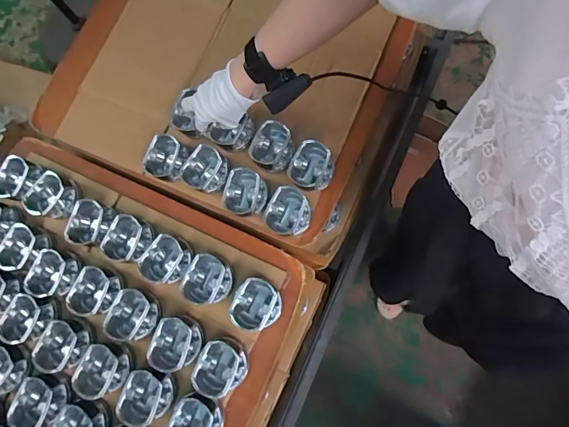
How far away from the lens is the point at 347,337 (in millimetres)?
1297

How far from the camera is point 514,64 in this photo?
228mm

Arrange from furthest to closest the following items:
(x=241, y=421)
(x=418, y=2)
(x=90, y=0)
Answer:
(x=90, y=0), (x=241, y=421), (x=418, y=2)

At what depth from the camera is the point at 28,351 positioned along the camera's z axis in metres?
0.63

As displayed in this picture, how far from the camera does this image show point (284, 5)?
44.5 cm

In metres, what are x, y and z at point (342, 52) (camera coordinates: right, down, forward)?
(0.105, -0.289, 0.683)

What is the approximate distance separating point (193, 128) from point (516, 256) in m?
0.55

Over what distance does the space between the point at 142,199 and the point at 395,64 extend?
1.643ft

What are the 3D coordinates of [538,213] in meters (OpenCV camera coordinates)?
(0.170, 0.000, 0.250)

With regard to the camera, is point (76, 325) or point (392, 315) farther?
point (392, 315)

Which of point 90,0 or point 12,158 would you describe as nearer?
point 12,158

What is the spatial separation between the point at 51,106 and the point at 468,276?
0.79 meters

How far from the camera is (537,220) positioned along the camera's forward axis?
25.4cm

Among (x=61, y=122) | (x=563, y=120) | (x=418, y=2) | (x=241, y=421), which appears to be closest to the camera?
(x=563, y=120)

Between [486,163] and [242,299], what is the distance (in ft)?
1.22

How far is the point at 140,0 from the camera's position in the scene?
2.566 feet

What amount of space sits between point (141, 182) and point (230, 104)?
0.25 meters

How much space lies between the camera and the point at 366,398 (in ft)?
4.11

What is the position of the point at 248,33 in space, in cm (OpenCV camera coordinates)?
(-7.3, -36.4, 77.0)

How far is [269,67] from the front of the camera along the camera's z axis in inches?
19.97

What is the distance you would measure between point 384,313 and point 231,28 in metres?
0.98

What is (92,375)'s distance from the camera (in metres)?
0.58

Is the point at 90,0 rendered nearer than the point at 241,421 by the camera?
No
